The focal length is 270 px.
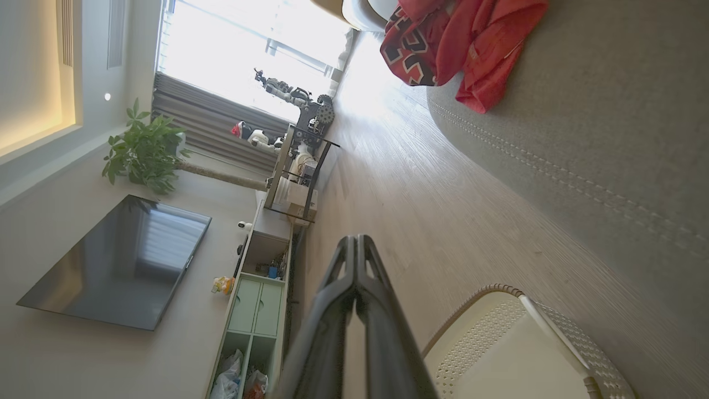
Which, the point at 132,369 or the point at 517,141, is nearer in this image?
the point at 517,141

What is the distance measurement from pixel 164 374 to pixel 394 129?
1.981m

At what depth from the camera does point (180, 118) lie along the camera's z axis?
381.0cm

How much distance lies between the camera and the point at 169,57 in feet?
11.937

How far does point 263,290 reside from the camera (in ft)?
6.408

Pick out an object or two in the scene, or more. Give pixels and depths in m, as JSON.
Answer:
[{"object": "leafy green potted plant", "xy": [144, 153], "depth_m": 3.184}, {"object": "flat black television screen", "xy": [116, 259], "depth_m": 2.078}]

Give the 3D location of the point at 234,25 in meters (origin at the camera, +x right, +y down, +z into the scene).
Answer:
(-1.518, -2.242, 3.508)

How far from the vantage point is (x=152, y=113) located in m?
3.783

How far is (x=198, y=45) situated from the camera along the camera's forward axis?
11.806ft

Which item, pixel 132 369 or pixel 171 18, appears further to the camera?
pixel 171 18

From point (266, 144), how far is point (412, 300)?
9.816 ft

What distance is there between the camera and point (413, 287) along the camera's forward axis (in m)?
0.872

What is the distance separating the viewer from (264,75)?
333.9 centimetres

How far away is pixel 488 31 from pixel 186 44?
175.85 inches

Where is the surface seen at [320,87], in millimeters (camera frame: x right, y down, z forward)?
(-456, -1570, 3876)

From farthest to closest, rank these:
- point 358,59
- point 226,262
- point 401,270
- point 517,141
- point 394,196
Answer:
1. point 358,59
2. point 226,262
3. point 394,196
4. point 401,270
5. point 517,141

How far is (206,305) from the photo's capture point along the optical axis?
210.4 cm

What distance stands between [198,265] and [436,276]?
223.1cm
